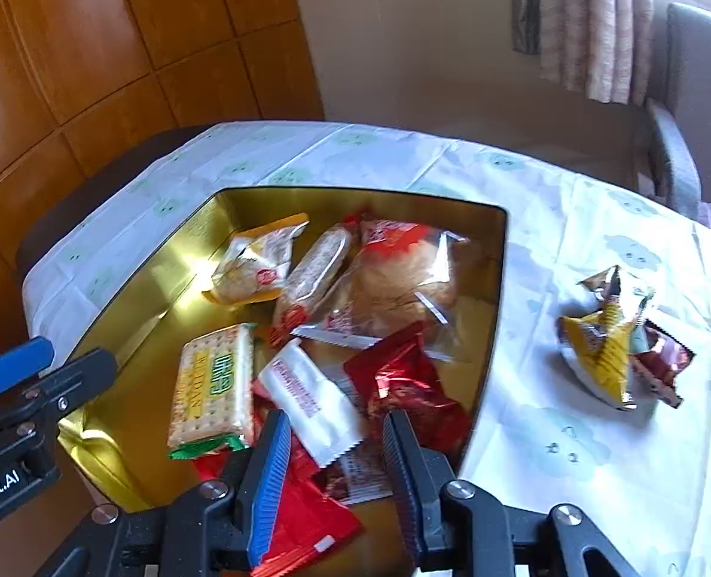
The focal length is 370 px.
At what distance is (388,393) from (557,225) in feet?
0.822

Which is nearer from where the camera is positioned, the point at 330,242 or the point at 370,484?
the point at 370,484

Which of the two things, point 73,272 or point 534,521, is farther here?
point 73,272

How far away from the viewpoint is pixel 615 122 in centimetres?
91.0

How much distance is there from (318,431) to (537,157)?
1380 millimetres

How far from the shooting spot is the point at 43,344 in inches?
5.82

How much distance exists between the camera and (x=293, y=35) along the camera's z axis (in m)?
1.387

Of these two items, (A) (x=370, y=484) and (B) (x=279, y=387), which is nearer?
(A) (x=370, y=484)

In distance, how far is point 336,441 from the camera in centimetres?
17.7

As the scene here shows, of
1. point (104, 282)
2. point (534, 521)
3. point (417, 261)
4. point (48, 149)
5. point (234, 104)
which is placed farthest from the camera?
point (234, 104)

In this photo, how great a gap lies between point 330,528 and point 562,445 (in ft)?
0.463

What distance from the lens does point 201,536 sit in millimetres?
56

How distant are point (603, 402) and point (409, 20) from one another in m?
1.465

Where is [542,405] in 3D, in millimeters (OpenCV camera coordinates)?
(117, 70, 199)

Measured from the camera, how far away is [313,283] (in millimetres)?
258

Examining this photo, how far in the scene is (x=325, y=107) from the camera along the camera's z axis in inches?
67.63

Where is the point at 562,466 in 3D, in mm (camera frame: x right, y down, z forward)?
(122, 99, 170)

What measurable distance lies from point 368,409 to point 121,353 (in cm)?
22.5

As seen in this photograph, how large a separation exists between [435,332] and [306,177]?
0.991ft

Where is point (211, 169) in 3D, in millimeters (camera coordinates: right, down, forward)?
(-222, -192, 526)

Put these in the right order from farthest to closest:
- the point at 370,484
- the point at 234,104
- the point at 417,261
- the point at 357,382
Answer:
the point at 234,104 → the point at 417,261 → the point at 357,382 → the point at 370,484

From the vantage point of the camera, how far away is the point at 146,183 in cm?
57.3

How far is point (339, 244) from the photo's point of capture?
0.286 metres
